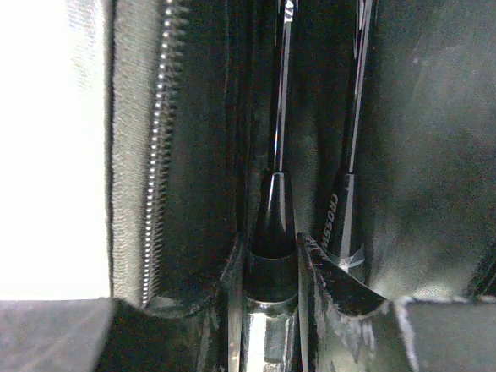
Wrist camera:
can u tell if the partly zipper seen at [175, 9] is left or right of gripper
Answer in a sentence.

The side of the gripper that the partly zipper seen at [175, 9] is on is the left.

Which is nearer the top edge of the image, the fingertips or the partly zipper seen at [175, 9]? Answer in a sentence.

The partly zipper seen at [175, 9] is nearer the top of the image than the fingertips.

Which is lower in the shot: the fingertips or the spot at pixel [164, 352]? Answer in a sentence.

In the shot, the spot at pixel [164, 352] appears lower than the fingertips.

